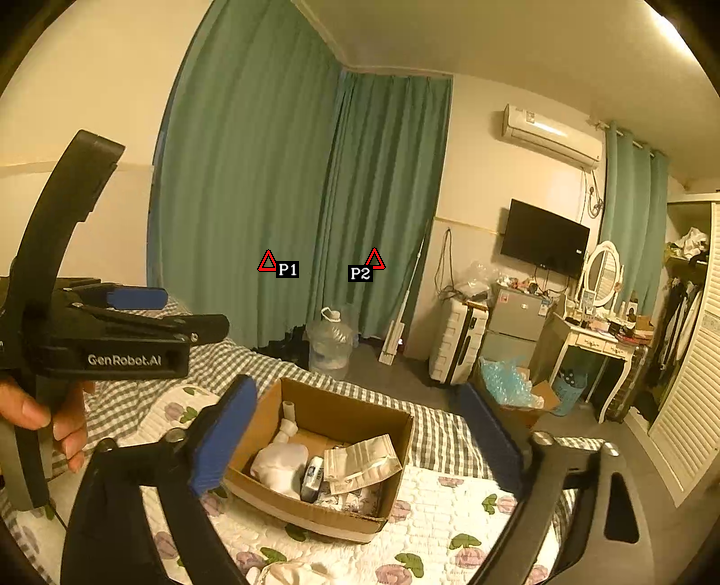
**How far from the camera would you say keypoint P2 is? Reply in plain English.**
The scene depth at keypoint P2 is 226 centimetres.

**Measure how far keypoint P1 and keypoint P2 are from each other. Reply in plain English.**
The distance from keypoint P1 to keypoint P2 is 90 centimetres.

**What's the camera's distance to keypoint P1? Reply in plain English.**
The range from the camera to keypoint P1 is 172 centimetres.

